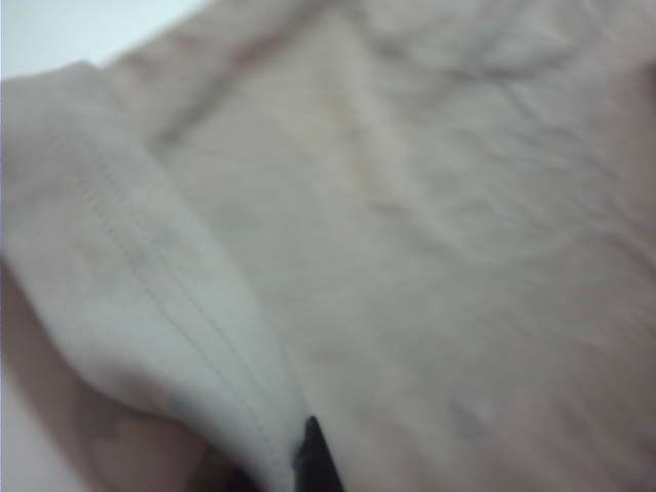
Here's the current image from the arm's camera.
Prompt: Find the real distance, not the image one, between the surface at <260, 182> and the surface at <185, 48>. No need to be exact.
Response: about 0.06 meters

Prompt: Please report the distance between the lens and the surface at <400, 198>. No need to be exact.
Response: about 0.21 meters

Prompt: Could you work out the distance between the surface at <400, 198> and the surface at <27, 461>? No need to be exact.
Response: about 0.17 meters

